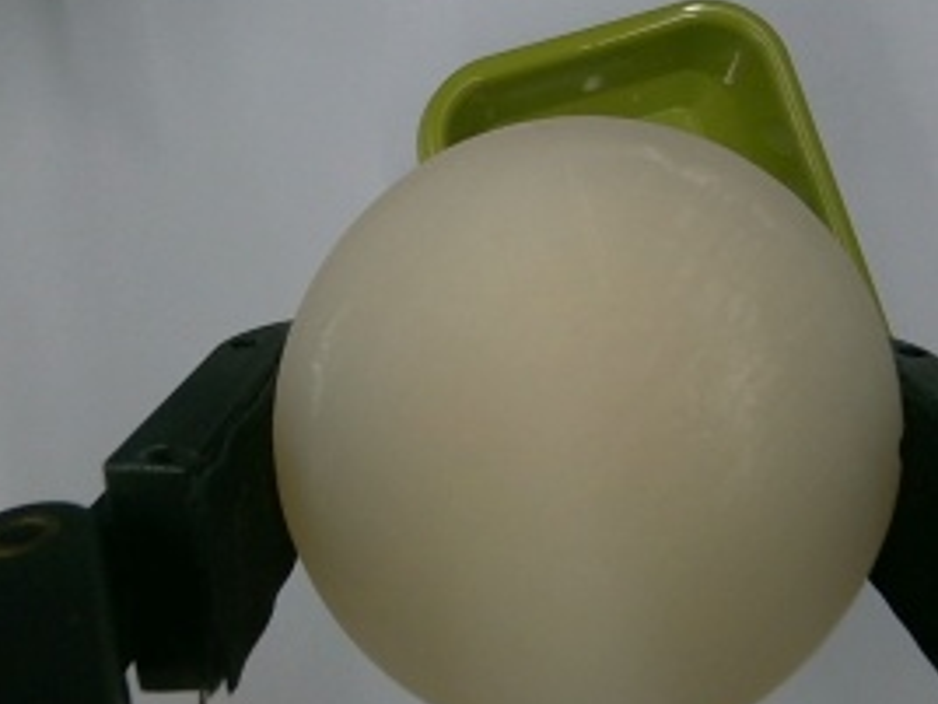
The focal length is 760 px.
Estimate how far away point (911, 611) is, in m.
0.080
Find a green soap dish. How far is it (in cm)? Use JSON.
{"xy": [684, 64], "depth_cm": 20.0}
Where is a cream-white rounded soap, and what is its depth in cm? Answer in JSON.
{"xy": [589, 408], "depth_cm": 7.0}
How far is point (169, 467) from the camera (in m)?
0.064
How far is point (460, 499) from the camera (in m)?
0.072
